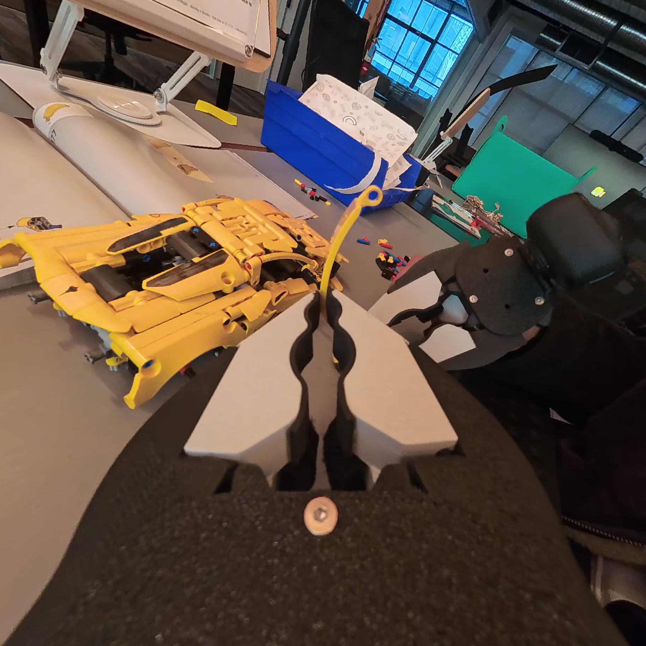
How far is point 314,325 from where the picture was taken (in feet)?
0.410

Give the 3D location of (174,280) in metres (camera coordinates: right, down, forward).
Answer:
(-0.083, -0.024, 0.160)

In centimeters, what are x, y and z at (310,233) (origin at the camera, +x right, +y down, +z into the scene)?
(-1.4, -10.1, 31.2)

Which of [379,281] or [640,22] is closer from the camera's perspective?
[379,281]

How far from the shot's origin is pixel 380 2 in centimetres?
320.3

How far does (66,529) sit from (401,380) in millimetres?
152

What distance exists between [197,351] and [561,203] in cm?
19.4

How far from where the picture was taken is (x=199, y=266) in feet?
0.560

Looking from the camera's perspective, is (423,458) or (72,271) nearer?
(423,458)

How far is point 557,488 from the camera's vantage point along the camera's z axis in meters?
0.229

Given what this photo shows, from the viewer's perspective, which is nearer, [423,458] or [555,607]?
[555,607]

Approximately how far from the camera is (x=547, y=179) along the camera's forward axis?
3.533ft

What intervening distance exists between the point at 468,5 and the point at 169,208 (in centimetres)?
704.7

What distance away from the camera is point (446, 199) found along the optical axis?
102.4 cm

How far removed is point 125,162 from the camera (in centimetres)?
26.2

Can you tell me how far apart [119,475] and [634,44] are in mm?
6848

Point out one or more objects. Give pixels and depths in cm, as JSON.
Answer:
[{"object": "open instruction book", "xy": [73, 171], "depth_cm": 24.8}, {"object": "thin curved yellow flex rod", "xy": [342, 237], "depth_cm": 12.3}, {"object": "white stand", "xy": [110, 102], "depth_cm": 38.2}, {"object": "yellow lego car", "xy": [165, 277], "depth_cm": 15.9}, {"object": "green bag", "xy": [516, 178], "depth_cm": 112.6}, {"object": "blue bin", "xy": [319, 145], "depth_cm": 50.5}]

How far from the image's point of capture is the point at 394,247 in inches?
19.54
